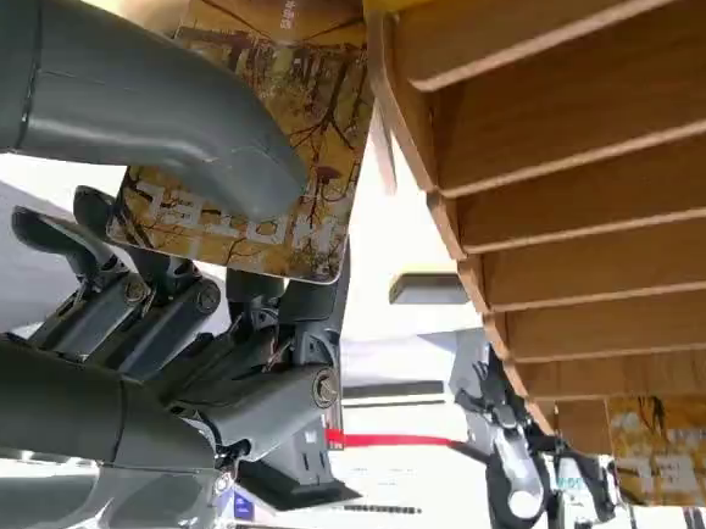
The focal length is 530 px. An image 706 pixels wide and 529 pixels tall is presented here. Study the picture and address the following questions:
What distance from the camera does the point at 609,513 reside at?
3.78 m

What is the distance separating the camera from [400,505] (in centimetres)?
611.0

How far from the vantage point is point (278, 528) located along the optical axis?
6.46m

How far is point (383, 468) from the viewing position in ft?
20.77

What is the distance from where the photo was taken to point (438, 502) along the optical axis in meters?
6.00

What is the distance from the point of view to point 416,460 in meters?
6.25
